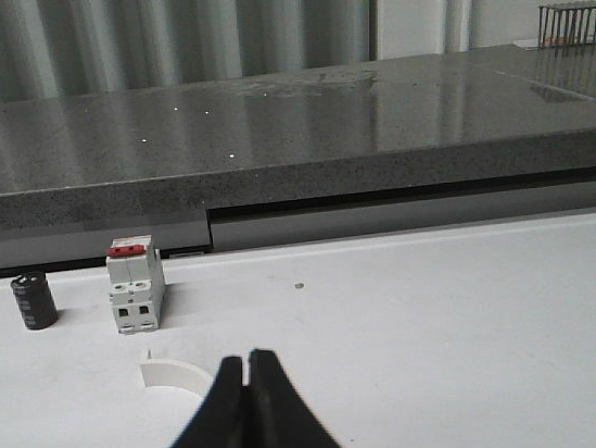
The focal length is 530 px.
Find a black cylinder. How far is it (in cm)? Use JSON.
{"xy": [29, 287], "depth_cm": 47.4}
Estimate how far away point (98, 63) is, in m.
1.195
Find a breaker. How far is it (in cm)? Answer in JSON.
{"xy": [134, 263], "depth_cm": 45.6}
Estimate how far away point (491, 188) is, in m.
0.582
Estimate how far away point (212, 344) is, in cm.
44.3
